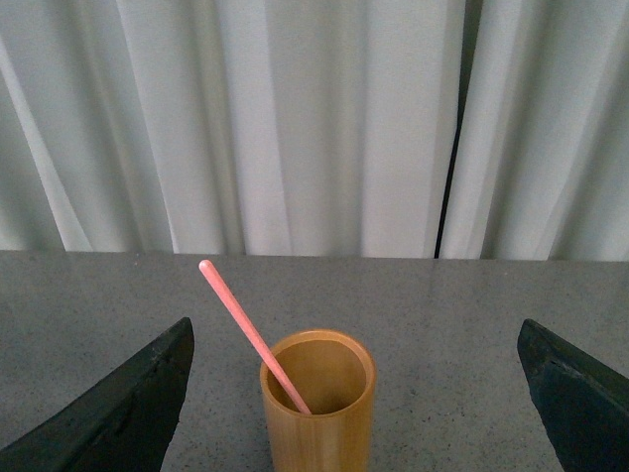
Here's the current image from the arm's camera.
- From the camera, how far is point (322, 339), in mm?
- Approximately 305mm.
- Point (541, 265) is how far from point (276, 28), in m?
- 0.521m
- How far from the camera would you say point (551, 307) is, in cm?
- Estimated at 52.9cm.
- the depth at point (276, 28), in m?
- Approximately 0.471m.
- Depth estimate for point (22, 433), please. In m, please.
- Somewhere near 0.380m.
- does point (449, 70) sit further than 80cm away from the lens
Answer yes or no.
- No.
